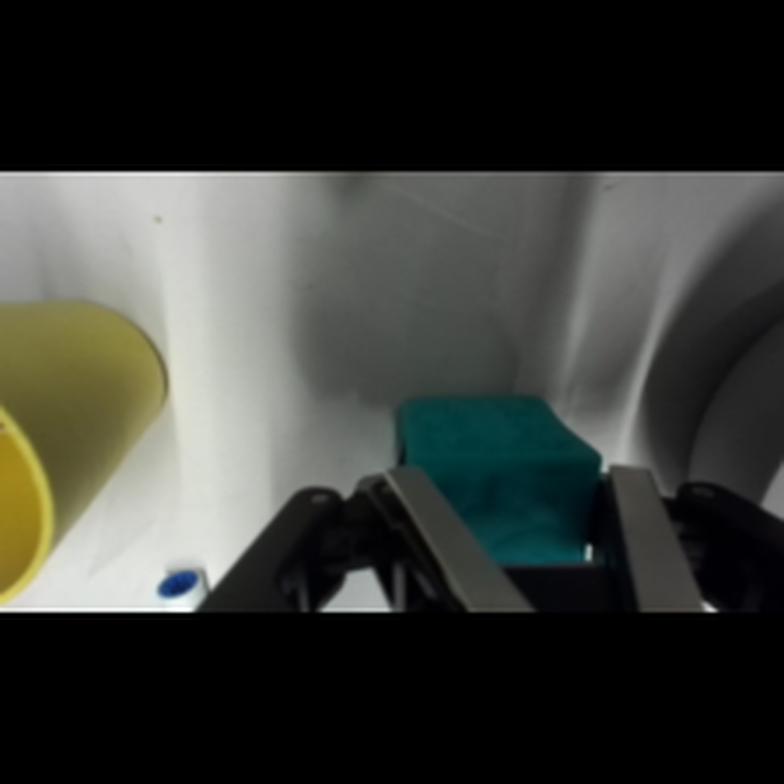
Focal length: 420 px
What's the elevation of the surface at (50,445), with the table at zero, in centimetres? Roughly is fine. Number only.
7
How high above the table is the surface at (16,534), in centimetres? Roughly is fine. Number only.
5
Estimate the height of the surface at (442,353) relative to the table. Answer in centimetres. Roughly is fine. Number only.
0
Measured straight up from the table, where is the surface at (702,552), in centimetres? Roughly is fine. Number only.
8
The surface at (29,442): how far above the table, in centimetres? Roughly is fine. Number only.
8
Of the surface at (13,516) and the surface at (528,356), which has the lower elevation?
surface at (528,356)
